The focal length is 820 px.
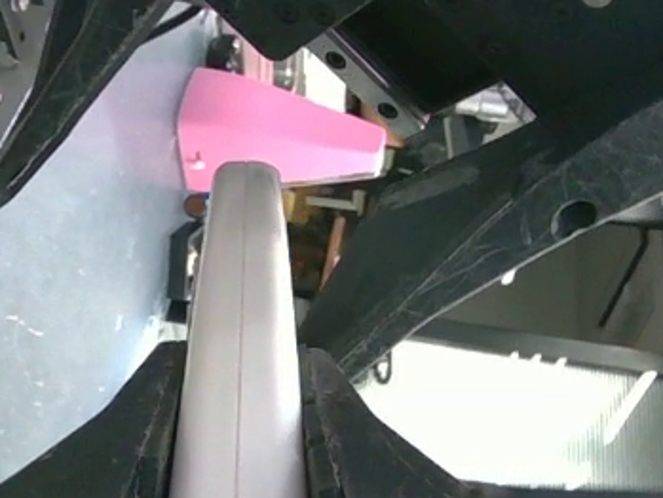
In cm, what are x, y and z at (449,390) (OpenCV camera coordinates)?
(65.2, 79.8, 472.6)

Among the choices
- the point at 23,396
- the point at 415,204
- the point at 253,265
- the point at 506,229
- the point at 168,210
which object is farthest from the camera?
the point at 168,210

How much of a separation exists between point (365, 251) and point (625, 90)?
68 millimetres

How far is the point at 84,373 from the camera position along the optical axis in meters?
0.639

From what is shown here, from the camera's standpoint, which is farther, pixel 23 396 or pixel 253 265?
pixel 23 396

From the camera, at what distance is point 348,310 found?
187 millimetres

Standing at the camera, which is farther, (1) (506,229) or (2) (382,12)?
(2) (382,12)

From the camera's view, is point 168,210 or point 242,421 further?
point 168,210

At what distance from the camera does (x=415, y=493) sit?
0.250 ft

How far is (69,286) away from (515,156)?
0.465 metres

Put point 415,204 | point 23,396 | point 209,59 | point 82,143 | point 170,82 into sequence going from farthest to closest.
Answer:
1. point 209,59
2. point 170,82
3. point 82,143
4. point 23,396
5. point 415,204

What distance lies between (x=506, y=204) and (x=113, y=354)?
0.587 metres

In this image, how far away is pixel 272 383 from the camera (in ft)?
0.352

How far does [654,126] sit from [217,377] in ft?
0.336

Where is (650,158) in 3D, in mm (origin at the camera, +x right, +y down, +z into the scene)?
(62, -18, 166)

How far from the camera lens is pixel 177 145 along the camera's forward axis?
813 mm

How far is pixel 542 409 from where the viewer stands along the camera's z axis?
4.637 metres

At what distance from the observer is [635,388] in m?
4.627

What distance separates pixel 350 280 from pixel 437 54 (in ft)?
0.203

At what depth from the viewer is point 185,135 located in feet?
2.661

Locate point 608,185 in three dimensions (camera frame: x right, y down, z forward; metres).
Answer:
(0.055, -0.013, 0.170)

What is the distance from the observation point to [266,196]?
0.548ft

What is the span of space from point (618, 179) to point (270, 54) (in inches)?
3.51
